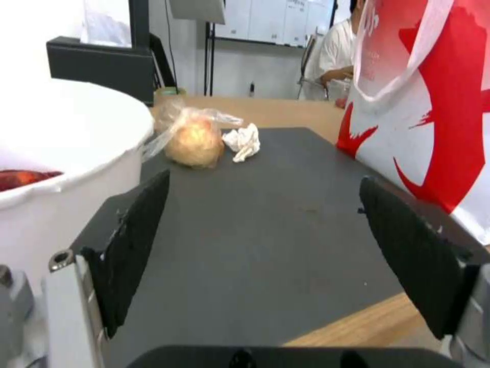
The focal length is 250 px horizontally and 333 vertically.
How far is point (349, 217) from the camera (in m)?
0.333
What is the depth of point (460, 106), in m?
0.303
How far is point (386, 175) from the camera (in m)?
0.424
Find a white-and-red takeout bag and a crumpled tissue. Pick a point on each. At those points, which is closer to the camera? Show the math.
White-and-red takeout bag: at (439, 102), depth ≈ 31.9 cm
Crumpled tissue: at (245, 143), depth ≈ 41.6 cm
Compare the depths: 31.9 < 41.6
Closer to the camera: white-and-red takeout bag
